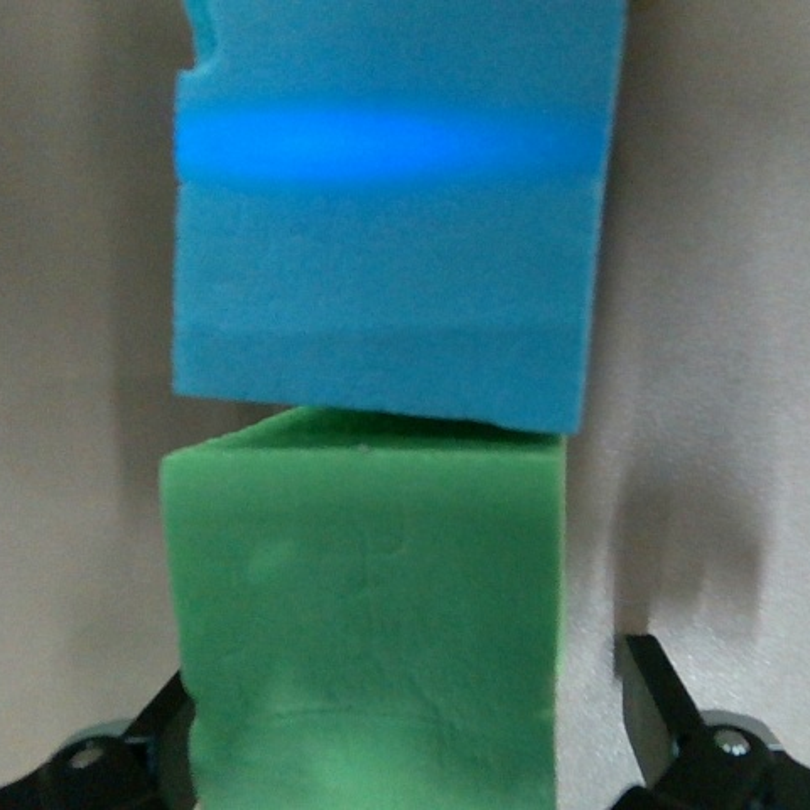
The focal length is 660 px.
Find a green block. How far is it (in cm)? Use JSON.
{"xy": [363, 593], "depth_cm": 9.4}
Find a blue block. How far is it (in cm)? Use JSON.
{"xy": [395, 203], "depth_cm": 8.9}
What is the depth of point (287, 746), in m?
0.099
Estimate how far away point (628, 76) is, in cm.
13.8
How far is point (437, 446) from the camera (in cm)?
9.2
